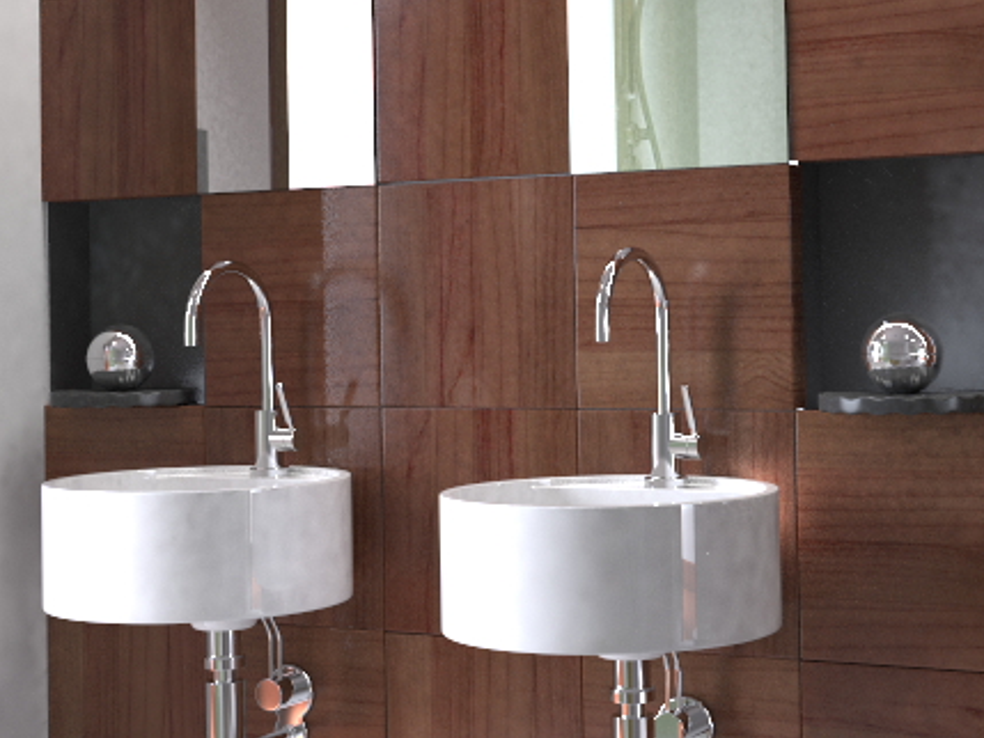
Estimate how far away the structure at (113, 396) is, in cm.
311.3
